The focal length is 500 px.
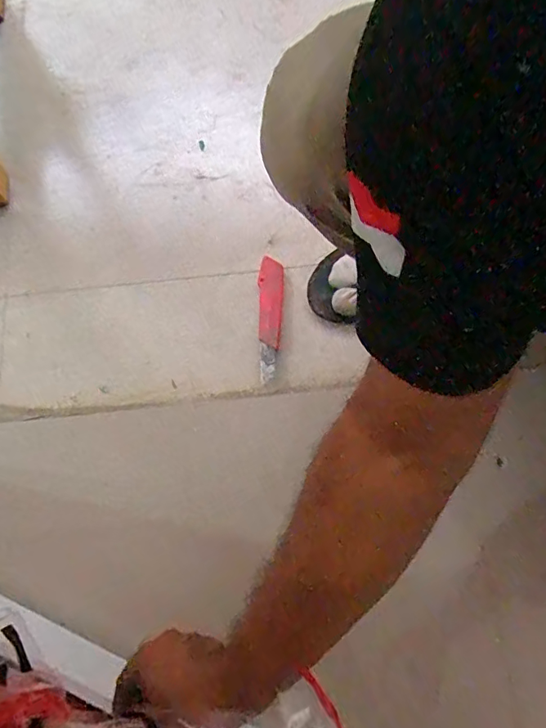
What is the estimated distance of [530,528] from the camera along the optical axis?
57.8 cm

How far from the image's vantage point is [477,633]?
565 mm

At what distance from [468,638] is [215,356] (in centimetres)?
44.4

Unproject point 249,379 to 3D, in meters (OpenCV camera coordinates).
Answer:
(-0.029, 0.020, 0.630)

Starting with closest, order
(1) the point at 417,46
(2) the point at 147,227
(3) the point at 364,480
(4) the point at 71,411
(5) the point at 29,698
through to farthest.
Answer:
(1) the point at 417,46, (3) the point at 364,480, (5) the point at 29,698, (4) the point at 71,411, (2) the point at 147,227

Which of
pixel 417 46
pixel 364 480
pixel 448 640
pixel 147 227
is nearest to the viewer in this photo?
pixel 417 46

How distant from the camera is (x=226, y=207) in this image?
0.71m

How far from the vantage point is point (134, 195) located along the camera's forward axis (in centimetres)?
72.7

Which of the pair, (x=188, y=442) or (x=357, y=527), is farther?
(x=188, y=442)

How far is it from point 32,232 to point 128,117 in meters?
0.23

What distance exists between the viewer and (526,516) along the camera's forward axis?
58.0cm

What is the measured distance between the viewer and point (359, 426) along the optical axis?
332 mm

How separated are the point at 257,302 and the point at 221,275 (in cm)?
6.6

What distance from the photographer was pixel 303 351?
64.2 centimetres

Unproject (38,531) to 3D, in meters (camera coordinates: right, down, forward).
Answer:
(-0.273, 0.194, 0.581)

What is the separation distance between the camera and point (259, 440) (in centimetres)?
63.5

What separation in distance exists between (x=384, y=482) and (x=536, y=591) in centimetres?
37.1

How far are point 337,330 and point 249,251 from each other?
16.8 cm

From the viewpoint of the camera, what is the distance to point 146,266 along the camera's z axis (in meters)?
0.69

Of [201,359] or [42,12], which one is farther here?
[42,12]

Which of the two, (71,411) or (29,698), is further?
(71,411)

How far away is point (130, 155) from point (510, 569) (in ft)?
2.47

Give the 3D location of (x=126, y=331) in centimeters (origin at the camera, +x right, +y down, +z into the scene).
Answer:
(-19.4, -4.3, 66.1)
